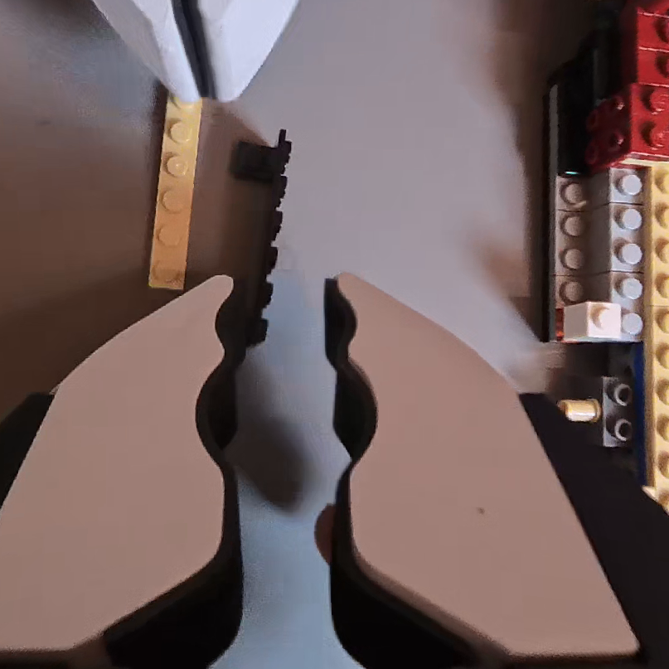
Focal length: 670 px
* **range to the spot at pixel (261,364):** 15.6 cm
* **the spot at pixel (322,118) distance from lens:** 16.3 cm
* **depth of the spot at pixel (487,24):** 17.4 cm
* **depth of the spot at pixel (388,99):** 16.7 cm
* **farthest of the spot at pixel (60,558) and the spot at pixel (250,579):** The spot at pixel (250,579)
* **the spot at pixel (609,0) range from camera:** 16.3 cm
* **3D distance between the spot at pixel (322,118) and the spot at pixel (261,364):** 6.2 cm
